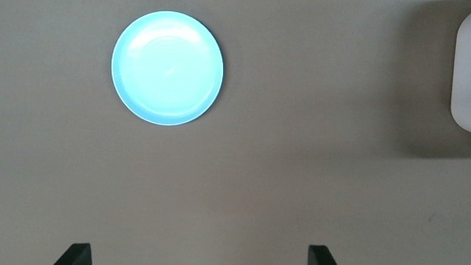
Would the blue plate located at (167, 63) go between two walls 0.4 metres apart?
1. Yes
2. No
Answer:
1
